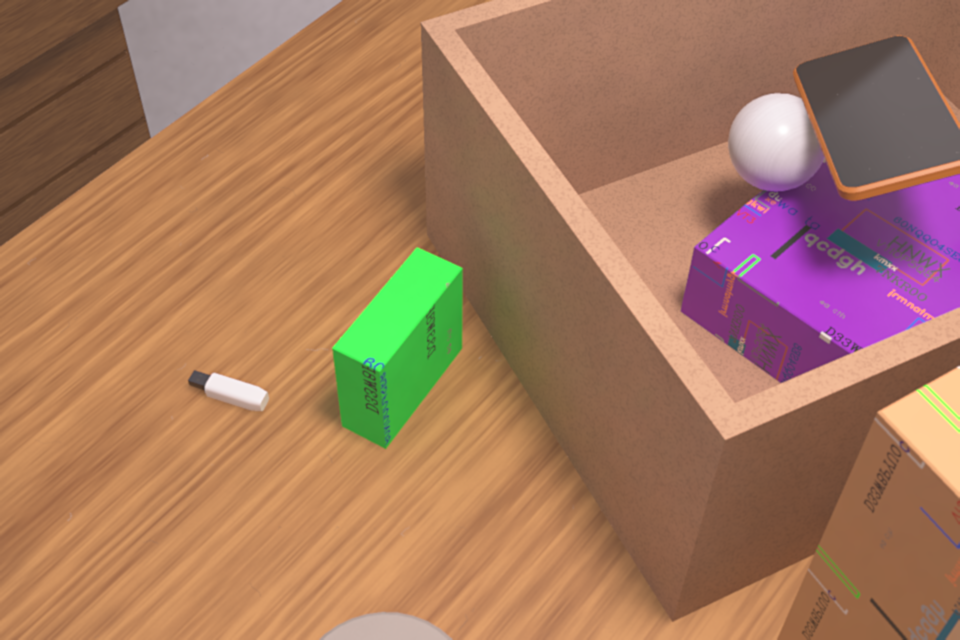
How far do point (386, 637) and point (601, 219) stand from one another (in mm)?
396

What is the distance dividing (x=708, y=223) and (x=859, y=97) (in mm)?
149

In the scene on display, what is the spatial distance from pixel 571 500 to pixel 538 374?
7.2 cm

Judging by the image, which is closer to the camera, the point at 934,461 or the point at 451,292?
the point at 934,461

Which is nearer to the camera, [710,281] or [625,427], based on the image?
[625,427]

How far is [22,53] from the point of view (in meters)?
1.46

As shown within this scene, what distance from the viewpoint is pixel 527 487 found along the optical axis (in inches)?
28.10

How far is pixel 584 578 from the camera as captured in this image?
0.68 meters

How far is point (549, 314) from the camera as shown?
0.67 metres

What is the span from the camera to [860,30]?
86.2 centimetres

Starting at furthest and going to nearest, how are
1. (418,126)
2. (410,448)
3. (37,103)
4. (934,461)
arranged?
(37,103)
(418,126)
(410,448)
(934,461)

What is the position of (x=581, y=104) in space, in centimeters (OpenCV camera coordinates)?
(6.2, -13.2, 78.7)

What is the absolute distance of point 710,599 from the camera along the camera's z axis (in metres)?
0.67

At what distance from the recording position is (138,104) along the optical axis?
173.9 cm

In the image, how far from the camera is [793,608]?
1.708 feet

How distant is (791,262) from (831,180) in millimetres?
74

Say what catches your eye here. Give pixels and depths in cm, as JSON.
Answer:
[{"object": "ball", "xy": [774, 143], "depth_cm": 73.0}, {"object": "box", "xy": [399, 347], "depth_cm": 68.0}]

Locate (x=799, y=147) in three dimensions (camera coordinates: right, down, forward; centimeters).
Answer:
(18.1, -9.8, 73.0)
